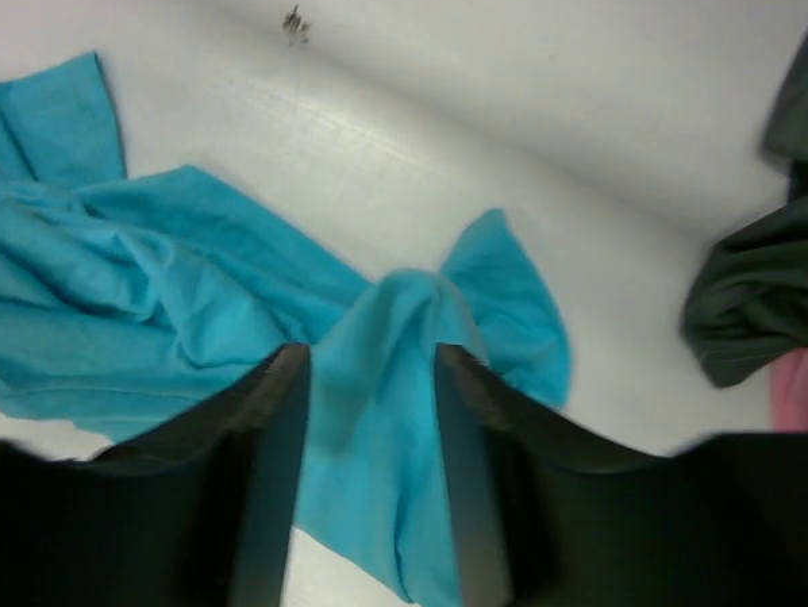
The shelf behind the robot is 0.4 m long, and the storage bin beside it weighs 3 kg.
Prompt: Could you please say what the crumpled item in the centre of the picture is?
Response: It is a piece of turquoise cloth.

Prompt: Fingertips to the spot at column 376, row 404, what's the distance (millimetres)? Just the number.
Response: 106

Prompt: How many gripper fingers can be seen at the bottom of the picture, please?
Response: There are two gripper fingers.

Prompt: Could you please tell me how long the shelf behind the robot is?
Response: The shelf behind the robot is 0.4 m long.

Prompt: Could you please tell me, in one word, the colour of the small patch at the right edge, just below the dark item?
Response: Pink

